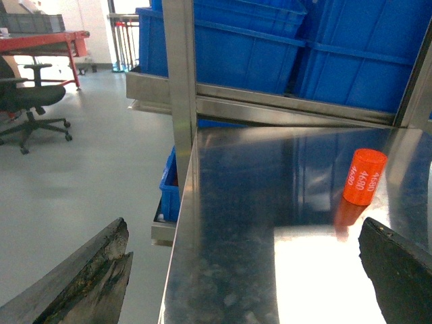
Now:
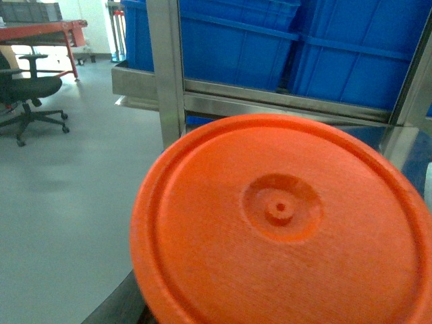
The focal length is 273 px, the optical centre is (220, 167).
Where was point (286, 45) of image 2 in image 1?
[293, 51]
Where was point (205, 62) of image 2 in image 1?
[215, 67]
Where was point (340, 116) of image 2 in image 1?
[346, 119]
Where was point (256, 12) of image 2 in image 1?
[265, 20]
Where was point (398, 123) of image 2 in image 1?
[402, 125]
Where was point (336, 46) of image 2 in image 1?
[342, 52]
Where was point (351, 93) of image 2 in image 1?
[356, 97]
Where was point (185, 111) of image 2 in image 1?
[197, 114]
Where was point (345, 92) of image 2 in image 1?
[350, 96]
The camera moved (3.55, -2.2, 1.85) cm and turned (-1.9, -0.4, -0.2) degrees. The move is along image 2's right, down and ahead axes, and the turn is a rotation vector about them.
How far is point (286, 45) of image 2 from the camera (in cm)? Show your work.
Same point in image 1: (293, 51)
Lens distortion: small
Without the rotation = (293, 51) rotated by (1.9, 0.4, 0.2) degrees = (297, 40)
Parallax in x = 297 − 286 = 11 px
Pixels from centre = 297 − 220 = 77 px
Depth = (focal length × move right − pixels from centre × move ahead) / parallax = (273 × 3.55 − 77 × 1.85) / 11 = (969.15 − 142.45) / 11 = 826.7 / 11 = 75.2 cm
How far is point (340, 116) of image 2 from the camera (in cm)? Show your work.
Same point in image 1: (346, 119)
Lens distortion: small
Without the rotation = (346, 119) rotated by (1.9, 0.4, 0.2) degrees = (349, 110)
Parallax in x = 349 − 340 = 9 px, too small to triangulate
Depth ≈ 75.1 cm
